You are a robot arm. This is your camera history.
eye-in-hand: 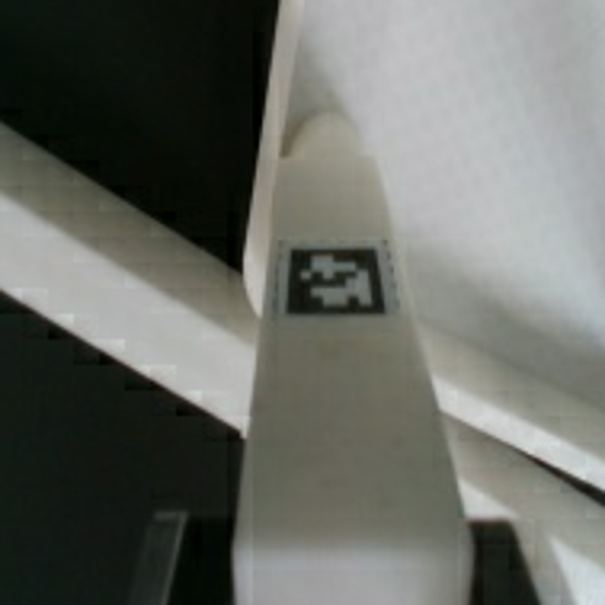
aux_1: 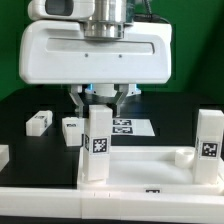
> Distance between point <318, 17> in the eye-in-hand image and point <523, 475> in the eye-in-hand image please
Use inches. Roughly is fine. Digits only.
5
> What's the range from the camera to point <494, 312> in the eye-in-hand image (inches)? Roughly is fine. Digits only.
8
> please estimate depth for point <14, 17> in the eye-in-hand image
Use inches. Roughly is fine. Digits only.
7
